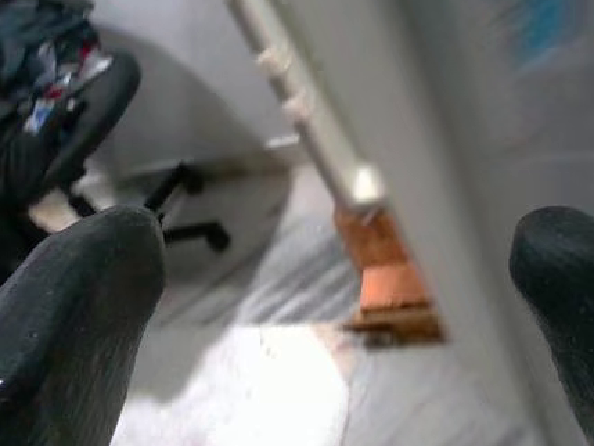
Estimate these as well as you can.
How much distance separates the camera from the spot at pixel (198, 436), in centimeters? Leave out the unit.
107.1
What is the range offset of the spot at pixel (432, 418) behind the spot at pixel (550, 240), in centimeters? Leave out the unit.
81.0
need distance the spot at pixel (550, 240) to the spot at pixel (198, 436)
Use centimeters. Leave out the unit.
108.2
Camera-to-spot at pixel (333, 328) range, in centimeters? Leave out the unit.
109.3
Tell me the distance from the viewpoint to the spot at pixel (281, 394). Use centimeters. Leave out the unit.
105.0
Checking: how far is the spot at pixel (28, 405) from my camera right now, in centimeters? Leave out the unit.
6.0
What's the range from the camera to the spot at pixel (72, 265), in centimeters? Leave out the unit.
7.2
